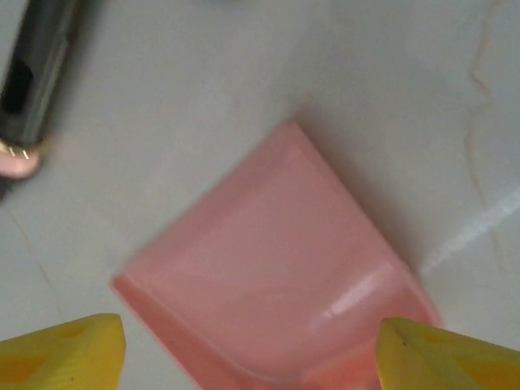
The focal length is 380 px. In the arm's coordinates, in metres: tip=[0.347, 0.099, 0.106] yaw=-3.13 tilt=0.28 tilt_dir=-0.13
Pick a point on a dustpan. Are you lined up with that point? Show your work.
Dustpan: pixel (267, 296)
Spot straight below the gripper: (304, 195)
Gap right in the picture: about -0.016 m
Gap up in the picture: about -0.062 m
Picture right, in the arm's axes = (cos(yaw), sin(yaw)) = (cos(-3.13), sin(-3.13)) = (-1.000, -0.012)
Picture up, in the arm's axes = (-sin(yaw), cos(yaw)) = (0.012, -1.000)
Move = gap right * picture right + gap up * picture up = -0.016 * (-1.000, -0.012) + (-0.062) * (0.012, -1.000) = (0.015, 0.062) m
Target = tip + move = (0.347, 0.099) + (0.015, 0.062) = (0.362, 0.161) m
Length of the move = sqrt(0.015^2 + 0.062^2) = 0.064 m
Lined up (within 0.02 m)? 0.064 >= 0.02, so no
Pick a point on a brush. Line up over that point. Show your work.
Brush: pixel (33, 76)
Spot straight below the gripper: (304, 195)
Gap right in the picture: about -0.116 m
Gap up in the picture: about 0.051 m
Picture right, in the arm's axes = (cos(yaw), sin(yaw)) = (cos(-3.13), sin(-3.13)) = (-1.000, -0.012)
Picture up, in the arm's axes = (-sin(yaw), cos(yaw)) = (0.012, -1.000)
Move = gap right * picture right + gap up * picture up = -0.116 * (-1.000, -0.012) + 0.051 * (0.012, -1.000) = (0.117, -0.050) m
Target = tip + move = (0.347, 0.099) + (0.117, -0.050) = (0.464, 0.049) m
Length of the move = sqrt(0.117^2 + (-0.050)^2) = 0.127 m
Lined up to begin with (within 0.02 m)? 0.127 >= 0.02, so no
